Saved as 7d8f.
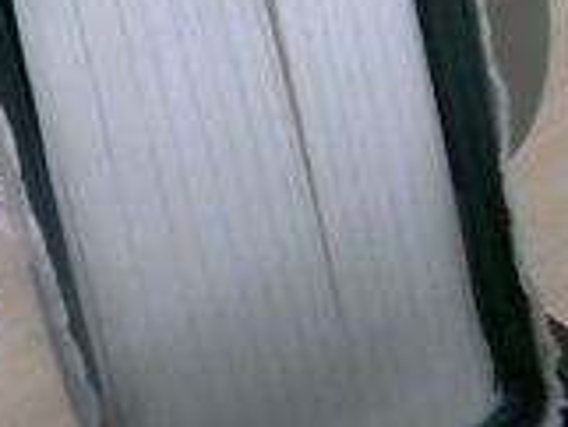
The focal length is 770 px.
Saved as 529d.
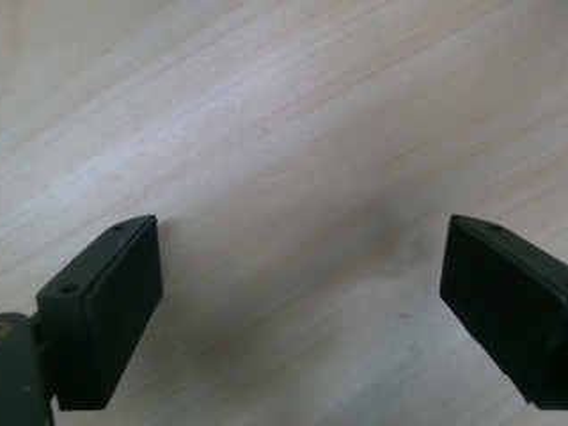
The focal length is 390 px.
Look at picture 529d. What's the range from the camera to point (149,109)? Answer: 10.5 centimeters
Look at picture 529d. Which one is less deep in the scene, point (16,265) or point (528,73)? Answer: point (16,265)
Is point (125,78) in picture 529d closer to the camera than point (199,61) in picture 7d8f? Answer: no
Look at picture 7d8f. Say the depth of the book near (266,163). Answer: 7.3 centimeters
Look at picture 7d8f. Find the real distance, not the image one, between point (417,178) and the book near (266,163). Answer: 1.4 centimeters
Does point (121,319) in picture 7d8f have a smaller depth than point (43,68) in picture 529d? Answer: yes
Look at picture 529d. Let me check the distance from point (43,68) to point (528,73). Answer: 14.4 centimeters
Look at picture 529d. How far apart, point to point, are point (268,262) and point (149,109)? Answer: 5.4 centimeters
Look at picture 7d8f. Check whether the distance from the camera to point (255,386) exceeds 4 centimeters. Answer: yes
